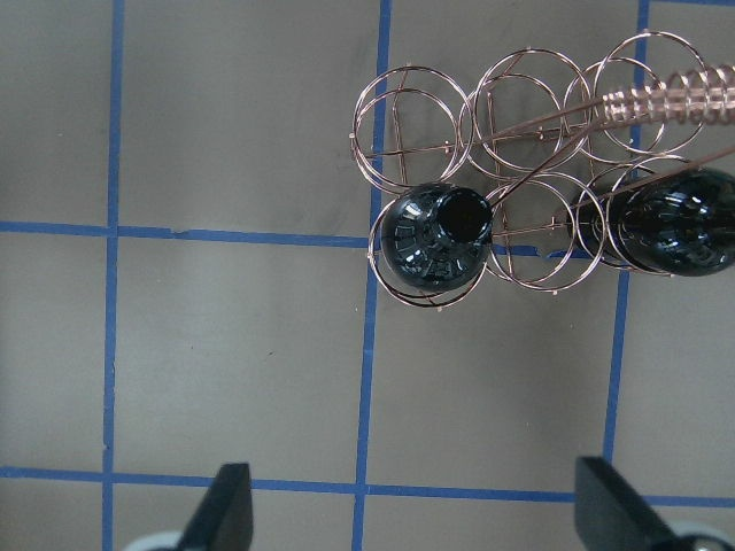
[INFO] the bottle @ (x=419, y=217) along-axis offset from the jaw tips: 5.8 inches
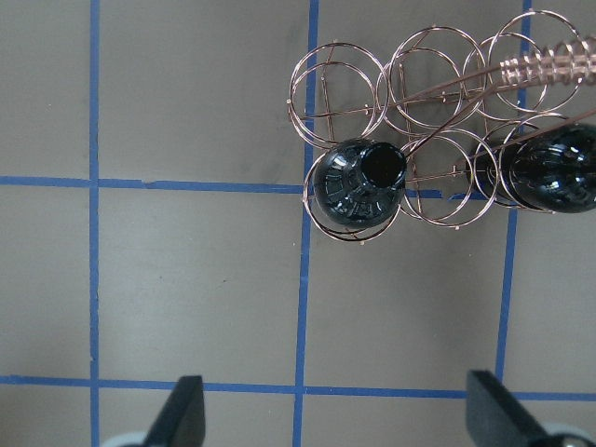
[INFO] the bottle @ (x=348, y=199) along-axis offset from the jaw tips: 6.3 inches
